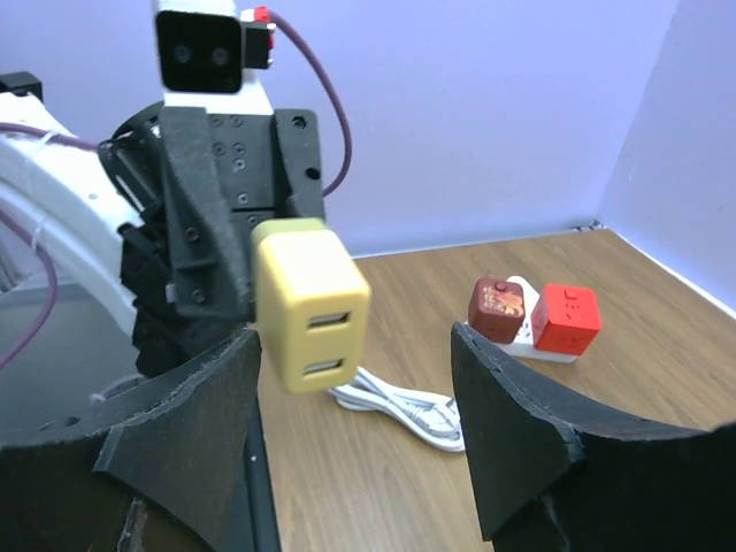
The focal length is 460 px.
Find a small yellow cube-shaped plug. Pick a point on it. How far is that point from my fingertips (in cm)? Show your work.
Where the fingertips would meet: pixel (354, 338), depth ≈ 14.9 cm
Small yellow cube-shaped plug: pixel (313, 293), depth ≈ 12.9 cm
Forward = object depth − fingertip depth = 12.9 − 14.9 = -2.0 cm
Right of the fingertips ≈ -1.1 cm
Down from the fingertips ≈ -1.5 cm
Distance = √(forward² + right² + down²) = √((-2.0)² + (-1.1)² + (-1.5)²) = 2.7 cm
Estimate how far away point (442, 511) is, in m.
0.414
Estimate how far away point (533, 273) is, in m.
0.739
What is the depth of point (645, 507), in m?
0.049
